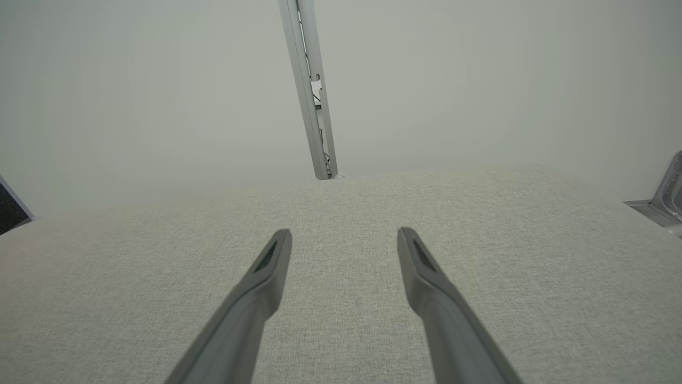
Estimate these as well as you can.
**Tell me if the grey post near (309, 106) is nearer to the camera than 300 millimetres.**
No

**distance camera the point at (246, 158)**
693 millimetres

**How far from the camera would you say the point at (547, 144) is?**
654 millimetres

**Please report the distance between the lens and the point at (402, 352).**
182 millimetres

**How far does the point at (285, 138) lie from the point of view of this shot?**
667 millimetres

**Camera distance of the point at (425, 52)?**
560 millimetres

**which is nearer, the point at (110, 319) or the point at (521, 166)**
The point at (110, 319)

